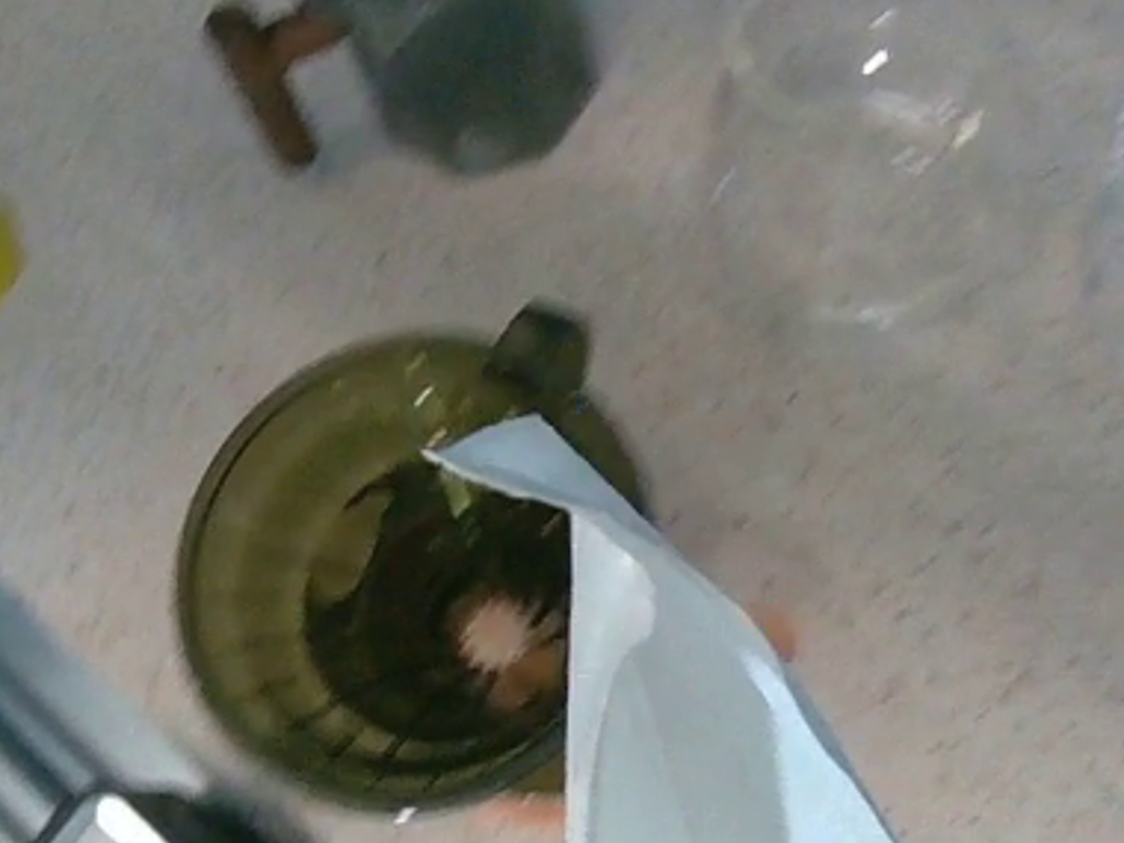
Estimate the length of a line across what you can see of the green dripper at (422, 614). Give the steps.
Real size ~ 10.3 cm
Edges: (363, 345), (463, 801)
Size in pixels = sqrt((463 - 363)**2 + (801 - 345)**2) = 467 px
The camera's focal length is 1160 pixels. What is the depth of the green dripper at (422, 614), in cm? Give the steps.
Distance from the camera = focal length * real size / size in pixels = 1160 * 10.3 / 467 = 25.6 cm
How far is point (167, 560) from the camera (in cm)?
43.8
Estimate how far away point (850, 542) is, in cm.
39.6
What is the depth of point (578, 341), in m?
0.273
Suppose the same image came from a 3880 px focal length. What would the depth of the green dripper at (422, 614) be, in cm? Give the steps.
Distance from the camera = focal length * real size / size in pixels = 3880 * 10.3 / 467 = 85.6 cm
